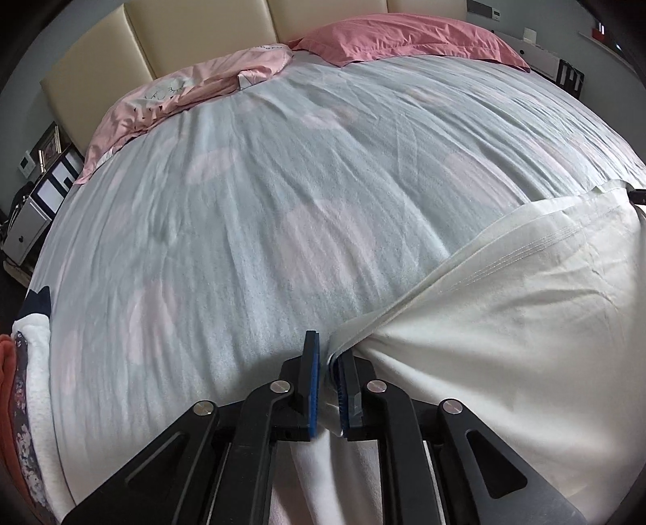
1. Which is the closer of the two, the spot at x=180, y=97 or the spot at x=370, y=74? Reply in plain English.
Between the spot at x=180, y=97 and the spot at x=370, y=74, the one that comes first in depth is the spot at x=370, y=74.
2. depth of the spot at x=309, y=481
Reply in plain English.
From the lens, the spot at x=309, y=481 is about 0.087 m away.
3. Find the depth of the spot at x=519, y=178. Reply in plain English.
The spot at x=519, y=178 has a depth from the camera of 0.164 m.
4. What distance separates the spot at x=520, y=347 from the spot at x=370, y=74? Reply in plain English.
The spot at x=520, y=347 and the spot at x=370, y=74 sit about 0.469 m from each other.
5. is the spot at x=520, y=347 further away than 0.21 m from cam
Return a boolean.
False
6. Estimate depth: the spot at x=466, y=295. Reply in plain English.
The camera is separated from the spot at x=466, y=295 by 0.124 m.
